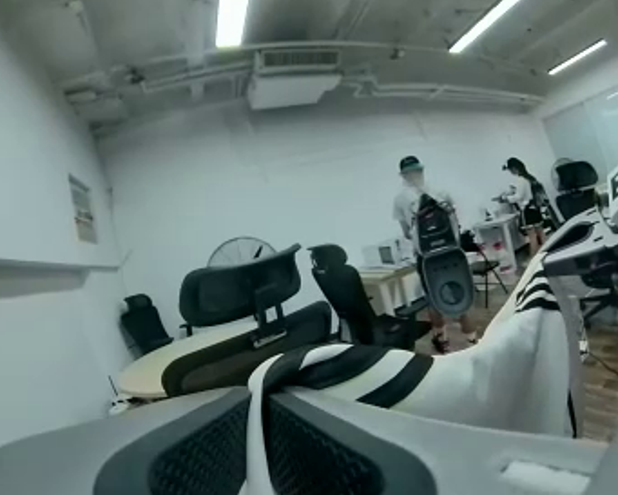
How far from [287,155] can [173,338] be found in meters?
2.571

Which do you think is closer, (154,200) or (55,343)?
(55,343)

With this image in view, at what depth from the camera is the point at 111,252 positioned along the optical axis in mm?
2294

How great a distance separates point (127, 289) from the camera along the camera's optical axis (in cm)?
252.1

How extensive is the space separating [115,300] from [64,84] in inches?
83.70

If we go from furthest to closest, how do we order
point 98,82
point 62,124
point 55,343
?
point 98,82 > point 62,124 > point 55,343

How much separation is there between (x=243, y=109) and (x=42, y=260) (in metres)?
2.870

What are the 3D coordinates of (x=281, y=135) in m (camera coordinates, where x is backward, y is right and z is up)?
(-3.359, -0.320, 1.446)

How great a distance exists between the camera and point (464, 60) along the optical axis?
13.492 ft

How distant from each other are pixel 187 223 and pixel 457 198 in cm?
412.3

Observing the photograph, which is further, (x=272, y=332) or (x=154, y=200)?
(x=154, y=200)

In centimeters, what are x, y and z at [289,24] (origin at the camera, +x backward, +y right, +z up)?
(-250.9, -13.0, 243.3)

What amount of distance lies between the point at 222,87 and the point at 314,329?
3295 millimetres

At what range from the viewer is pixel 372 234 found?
3674 millimetres

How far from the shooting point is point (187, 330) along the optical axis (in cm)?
268.7

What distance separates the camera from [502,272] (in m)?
3.986

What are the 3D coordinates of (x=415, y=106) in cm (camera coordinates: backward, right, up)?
(-428.9, 185.4, 234.5)

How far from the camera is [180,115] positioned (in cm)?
290.5

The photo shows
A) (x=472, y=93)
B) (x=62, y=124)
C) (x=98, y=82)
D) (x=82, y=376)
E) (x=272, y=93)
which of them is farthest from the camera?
(x=472, y=93)

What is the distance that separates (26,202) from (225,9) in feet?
5.880

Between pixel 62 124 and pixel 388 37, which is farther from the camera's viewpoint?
pixel 388 37

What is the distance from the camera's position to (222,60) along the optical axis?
251.2cm

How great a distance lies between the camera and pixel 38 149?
4.092 ft
